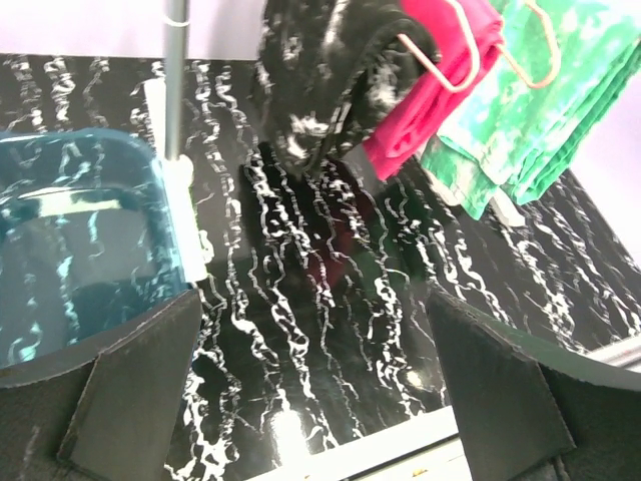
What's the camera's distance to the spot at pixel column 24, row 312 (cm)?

Around 46 centimeters.

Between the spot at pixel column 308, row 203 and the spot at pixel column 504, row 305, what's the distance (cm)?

Around 37 centimeters.

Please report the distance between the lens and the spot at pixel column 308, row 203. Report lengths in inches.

Around 25 inches.

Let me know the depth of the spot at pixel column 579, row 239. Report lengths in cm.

Around 77 centimeters.

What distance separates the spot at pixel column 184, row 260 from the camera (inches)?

Around 20 inches.

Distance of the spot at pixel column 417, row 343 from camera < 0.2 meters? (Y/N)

N.

